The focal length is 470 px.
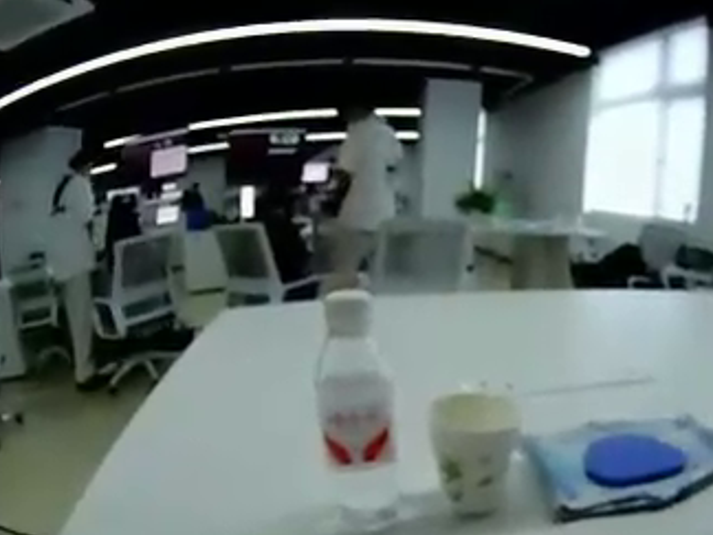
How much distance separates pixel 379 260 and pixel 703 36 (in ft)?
9.854

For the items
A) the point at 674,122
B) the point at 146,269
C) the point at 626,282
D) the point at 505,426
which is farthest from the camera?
the point at 674,122

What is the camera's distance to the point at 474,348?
0.713 metres

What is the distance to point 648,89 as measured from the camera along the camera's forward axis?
10.936ft

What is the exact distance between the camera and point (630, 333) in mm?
749

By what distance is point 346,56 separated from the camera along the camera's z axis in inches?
197.51

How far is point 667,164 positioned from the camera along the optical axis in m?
3.084

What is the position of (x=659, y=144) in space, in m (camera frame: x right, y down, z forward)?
(2.341, -1.154, 3.194)

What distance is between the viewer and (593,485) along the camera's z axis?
0.321 metres

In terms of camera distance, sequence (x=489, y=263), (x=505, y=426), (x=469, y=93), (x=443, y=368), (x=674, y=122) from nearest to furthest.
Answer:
(x=505, y=426) < (x=443, y=368) < (x=674, y=122) < (x=489, y=263) < (x=469, y=93)

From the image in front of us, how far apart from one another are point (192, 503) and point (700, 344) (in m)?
0.837

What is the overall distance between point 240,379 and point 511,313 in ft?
1.839

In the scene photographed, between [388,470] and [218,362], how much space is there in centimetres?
50.2

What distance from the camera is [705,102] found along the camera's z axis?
8.574 feet

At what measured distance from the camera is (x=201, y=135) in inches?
229.04

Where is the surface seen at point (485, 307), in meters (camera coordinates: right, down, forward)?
(0.276, 0.084, 0.973)

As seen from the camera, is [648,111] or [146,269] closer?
[146,269]

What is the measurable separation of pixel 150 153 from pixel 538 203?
4340 mm

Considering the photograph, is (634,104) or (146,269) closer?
(146,269)

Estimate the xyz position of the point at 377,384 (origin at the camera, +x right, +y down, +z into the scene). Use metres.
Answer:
(0.013, 0.077, 0.306)

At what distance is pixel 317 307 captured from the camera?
106.4cm

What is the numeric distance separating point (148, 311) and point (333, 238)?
4.082 ft

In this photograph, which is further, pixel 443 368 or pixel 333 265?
pixel 333 265
